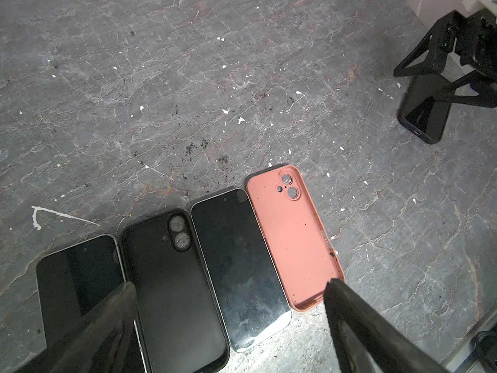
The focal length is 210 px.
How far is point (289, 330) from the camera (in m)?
0.224
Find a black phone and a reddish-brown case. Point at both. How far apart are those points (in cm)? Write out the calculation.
Black phone: pixel (245, 280), depth ≈ 23.0 cm
Reddish-brown case: pixel (301, 249), depth ≈ 25.3 cm
Offset in the image plane ≈ 7.4 cm
Depth offset = 25.3 − 23.0 = 2.3 cm
Distance = √(offset in the image plane² + depth offset²) = √(7.4² + 2.3²) = 7.7 cm
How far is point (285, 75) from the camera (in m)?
0.338
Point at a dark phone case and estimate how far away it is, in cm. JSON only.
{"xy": [179, 314], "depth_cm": 21.0}
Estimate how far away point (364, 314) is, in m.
0.068
